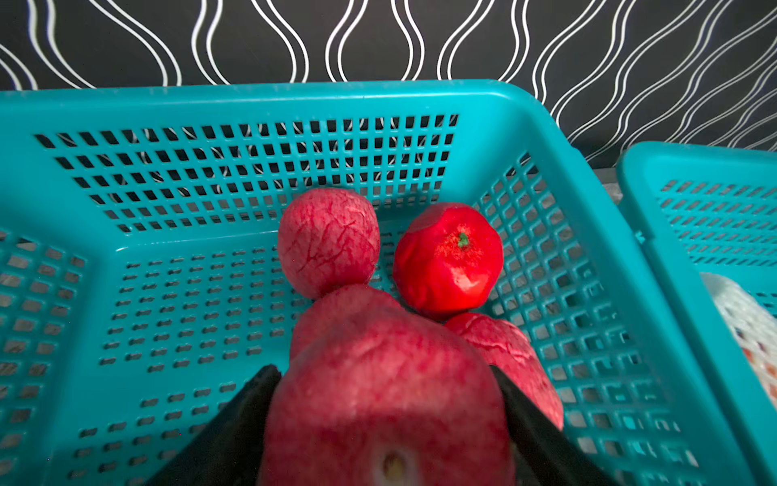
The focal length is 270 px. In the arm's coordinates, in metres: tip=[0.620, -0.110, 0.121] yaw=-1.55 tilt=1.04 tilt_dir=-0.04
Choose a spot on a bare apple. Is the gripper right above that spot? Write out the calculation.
Bare apple: at (386, 404)
Spot straight below the gripper: (383, 383)
Offset right in the image ≈ -0.003 m
Offset up in the image ≈ -0.007 m
Image right, in the arm's axes = (cos(yaw), sin(yaw)) = (cos(-1.55), sin(-1.55)) = (0.021, -1.000)
Image up, in the arm's axes = (-sin(yaw), cos(yaw)) = (1.000, 0.021)
Move = offset right × image right + offset up × image up = -0.003 × (0.021, -1.000) + (-0.007) × (1.000, 0.021) = (-0.007, 0.003) m
Target = tip + move = (0.620, -0.110) + (-0.007, 0.003) = (0.613, -0.107) m
Length of the move = √((-0.007)² + 0.003²) = 0.008 m
Lined up (within 0.02 m)? 0.008 < 0.02, so yes
